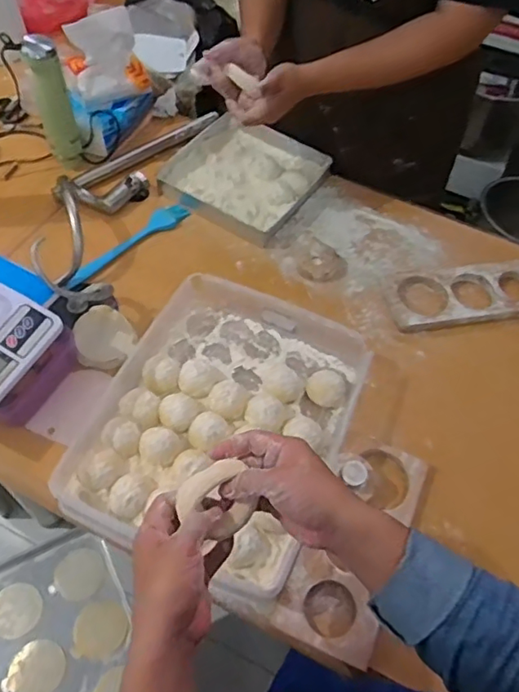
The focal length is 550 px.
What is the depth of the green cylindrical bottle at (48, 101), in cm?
91.1
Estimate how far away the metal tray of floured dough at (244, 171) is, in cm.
98.6
